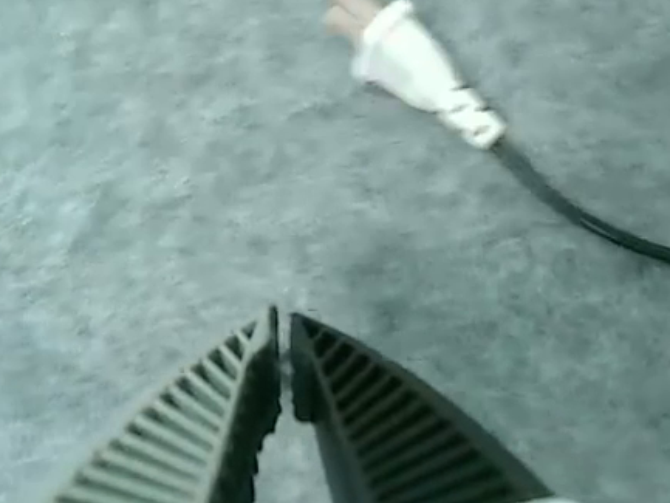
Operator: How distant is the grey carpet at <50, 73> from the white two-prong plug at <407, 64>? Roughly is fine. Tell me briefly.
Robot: Estimated: 9 cm.
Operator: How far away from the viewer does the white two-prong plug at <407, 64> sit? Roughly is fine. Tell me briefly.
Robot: About 15 cm from the camera.
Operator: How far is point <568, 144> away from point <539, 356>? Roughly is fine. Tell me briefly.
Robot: Approximately 5 cm.
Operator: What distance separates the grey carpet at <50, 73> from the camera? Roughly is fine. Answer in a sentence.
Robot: It's about 18 cm away.
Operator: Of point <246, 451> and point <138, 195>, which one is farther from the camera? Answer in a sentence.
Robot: That's point <138, 195>.
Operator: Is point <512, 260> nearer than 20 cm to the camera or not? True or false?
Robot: true
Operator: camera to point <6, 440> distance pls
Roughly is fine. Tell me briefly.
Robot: 16 cm.
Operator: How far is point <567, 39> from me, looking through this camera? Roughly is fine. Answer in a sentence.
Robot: Its depth is about 16 cm.
